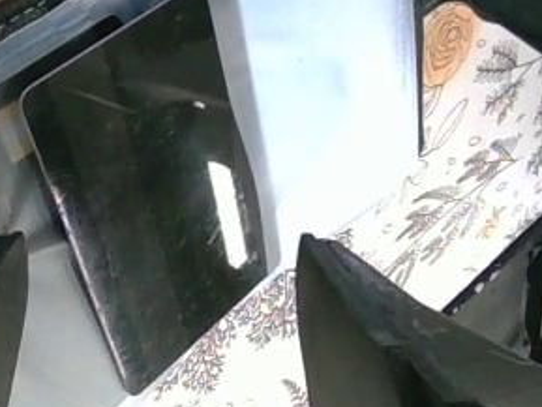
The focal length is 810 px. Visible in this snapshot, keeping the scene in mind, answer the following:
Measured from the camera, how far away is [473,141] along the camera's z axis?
0.284 meters

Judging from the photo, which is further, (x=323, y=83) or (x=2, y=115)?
(x=323, y=83)

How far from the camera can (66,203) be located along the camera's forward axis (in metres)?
0.152

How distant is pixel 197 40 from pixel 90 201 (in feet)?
0.127

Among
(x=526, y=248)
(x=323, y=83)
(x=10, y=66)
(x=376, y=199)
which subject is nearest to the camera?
(x=10, y=66)

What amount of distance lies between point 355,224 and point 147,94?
0.108 metres

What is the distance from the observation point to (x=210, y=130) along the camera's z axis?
173 millimetres

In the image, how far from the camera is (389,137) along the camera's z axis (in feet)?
0.738

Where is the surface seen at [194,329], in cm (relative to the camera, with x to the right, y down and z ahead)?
(-1.9, 3.0, 19.7)

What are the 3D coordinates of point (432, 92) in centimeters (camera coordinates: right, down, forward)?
(4.8, -3.4, 25.2)

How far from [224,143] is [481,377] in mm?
103

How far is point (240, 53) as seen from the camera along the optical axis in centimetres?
17.1

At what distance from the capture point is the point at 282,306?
23.9cm

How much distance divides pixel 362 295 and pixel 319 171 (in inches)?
3.88

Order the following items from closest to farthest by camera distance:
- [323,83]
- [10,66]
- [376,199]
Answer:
1. [10,66]
2. [323,83]
3. [376,199]

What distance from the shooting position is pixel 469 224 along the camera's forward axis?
12.09 inches

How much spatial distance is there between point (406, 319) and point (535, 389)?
0.075ft

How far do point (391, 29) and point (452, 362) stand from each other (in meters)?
0.130

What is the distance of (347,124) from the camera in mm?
209

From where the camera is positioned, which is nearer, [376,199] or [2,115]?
[2,115]

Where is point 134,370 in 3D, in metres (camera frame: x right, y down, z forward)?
(-0.032, 0.038, 0.185)

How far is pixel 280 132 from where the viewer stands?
0.192m

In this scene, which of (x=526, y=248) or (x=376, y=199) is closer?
(x=376, y=199)
